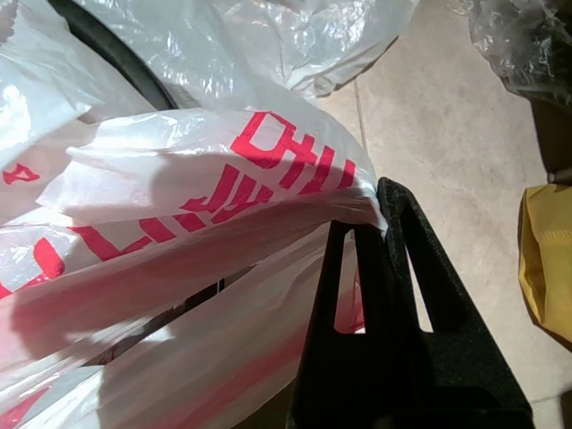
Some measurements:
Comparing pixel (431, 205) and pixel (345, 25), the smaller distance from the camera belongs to pixel (345, 25).
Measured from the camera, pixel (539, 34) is 45.3 centimeters away.
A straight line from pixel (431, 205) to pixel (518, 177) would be 11.6 centimeters long.
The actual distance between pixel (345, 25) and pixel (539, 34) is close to 22.1 centimeters.
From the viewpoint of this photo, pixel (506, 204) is 48.9 centimeters away.
